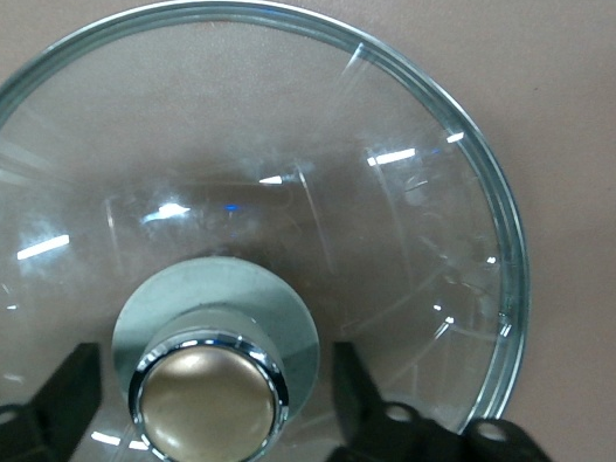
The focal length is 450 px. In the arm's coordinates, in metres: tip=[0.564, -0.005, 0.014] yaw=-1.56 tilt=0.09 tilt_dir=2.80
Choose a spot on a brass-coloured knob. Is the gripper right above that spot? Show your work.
Brass-coloured knob: pixel (207, 404)
Spot straight below the gripper: (217, 357)
Gap right in the image ~ 0.002 m
Gap up in the image ~ 0.013 m (measured in the arm's xy plane; from this camera angle, the point appears below the landing spot)
Image right, in the arm's axes = (cos(yaw), sin(yaw)) = (cos(-1.56), sin(-1.56)) = (0.011, -1.000)
Image up, in the arm's axes = (-sin(yaw), cos(yaw)) = (1.000, 0.011)
Move = gap right * image right + gap up * image up = 0.002 * (0.011, -1.000) + 0.013 * (1.000, 0.011) = (0.013, -0.002) m
Goal = tip + move = (0.564, -0.005) + (0.013, -0.002) = (0.577, -0.007) m
Distance to move = sqrt(0.013**2 + (-0.002)**2) = 0.013 m
Lined up (within 0.02 m)? 0.013 < 0.02, so yes
